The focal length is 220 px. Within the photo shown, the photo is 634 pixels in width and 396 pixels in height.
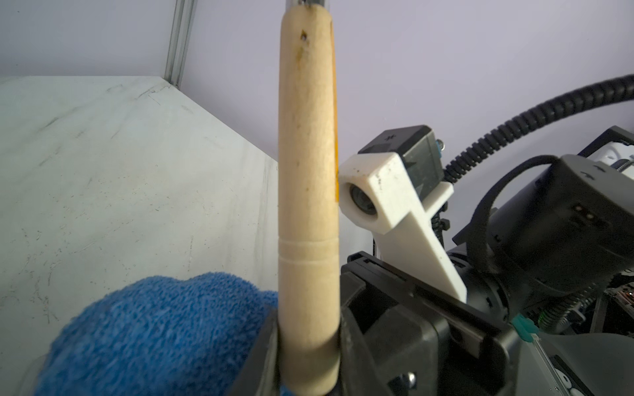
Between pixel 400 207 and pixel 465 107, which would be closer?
pixel 400 207

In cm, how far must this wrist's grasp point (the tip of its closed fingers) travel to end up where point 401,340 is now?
4.1

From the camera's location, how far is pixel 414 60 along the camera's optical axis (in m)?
0.51

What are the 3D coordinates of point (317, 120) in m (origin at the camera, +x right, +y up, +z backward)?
(0.002, 0.022, -0.069)

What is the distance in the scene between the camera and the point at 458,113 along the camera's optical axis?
527mm

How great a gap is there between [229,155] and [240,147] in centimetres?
6.1

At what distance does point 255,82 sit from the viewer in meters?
0.61

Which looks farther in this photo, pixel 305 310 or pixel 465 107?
pixel 465 107

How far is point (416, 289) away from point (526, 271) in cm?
7.0

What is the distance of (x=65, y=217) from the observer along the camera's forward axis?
26.1cm

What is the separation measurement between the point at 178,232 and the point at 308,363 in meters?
0.32

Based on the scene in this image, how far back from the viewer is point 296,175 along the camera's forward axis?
6.8 cm

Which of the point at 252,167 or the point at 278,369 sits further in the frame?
the point at 252,167

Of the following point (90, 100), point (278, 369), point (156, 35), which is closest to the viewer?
point (278, 369)

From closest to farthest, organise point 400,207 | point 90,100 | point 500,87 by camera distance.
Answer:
1. point 400,207
2. point 90,100
3. point 500,87

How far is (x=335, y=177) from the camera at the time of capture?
74 millimetres

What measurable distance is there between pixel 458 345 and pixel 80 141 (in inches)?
19.85

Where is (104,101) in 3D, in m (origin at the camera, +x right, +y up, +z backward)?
(-0.398, 0.168, -0.427)

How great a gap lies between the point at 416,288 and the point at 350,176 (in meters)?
0.08

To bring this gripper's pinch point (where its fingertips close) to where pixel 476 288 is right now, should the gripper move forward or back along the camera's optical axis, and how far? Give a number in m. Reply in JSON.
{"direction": "forward", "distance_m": 0.042}

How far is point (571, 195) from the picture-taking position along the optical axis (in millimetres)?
111

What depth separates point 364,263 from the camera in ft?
0.51

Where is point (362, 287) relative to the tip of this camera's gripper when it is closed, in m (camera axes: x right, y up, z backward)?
(0.030, -0.001, -0.037)

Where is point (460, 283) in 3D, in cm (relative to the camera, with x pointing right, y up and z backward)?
(7.7, -4.3, -11.5)

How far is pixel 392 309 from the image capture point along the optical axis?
0.11m

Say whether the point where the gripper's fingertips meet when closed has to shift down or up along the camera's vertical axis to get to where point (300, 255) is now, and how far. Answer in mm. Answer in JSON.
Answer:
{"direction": "up", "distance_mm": 33}
